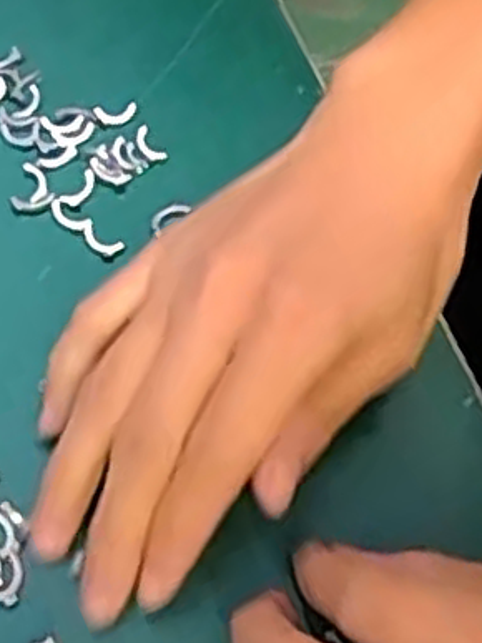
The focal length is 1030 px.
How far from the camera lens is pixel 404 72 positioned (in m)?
0.292

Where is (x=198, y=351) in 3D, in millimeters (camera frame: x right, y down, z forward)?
(-11, 7, 249)

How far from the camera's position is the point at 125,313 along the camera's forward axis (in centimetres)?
26.8

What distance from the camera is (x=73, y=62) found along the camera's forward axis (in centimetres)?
34.9

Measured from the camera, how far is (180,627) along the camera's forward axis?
10.27 inches

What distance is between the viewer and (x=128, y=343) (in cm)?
25.8

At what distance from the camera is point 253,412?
242 millimetres

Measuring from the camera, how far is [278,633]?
0.226 m

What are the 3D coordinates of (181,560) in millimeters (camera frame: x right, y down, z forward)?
(-14, 57, 248)

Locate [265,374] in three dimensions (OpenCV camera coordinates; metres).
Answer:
(0.005, 0.012, 0.242)

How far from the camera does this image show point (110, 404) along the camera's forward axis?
25.4cm

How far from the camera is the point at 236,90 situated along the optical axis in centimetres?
35.0
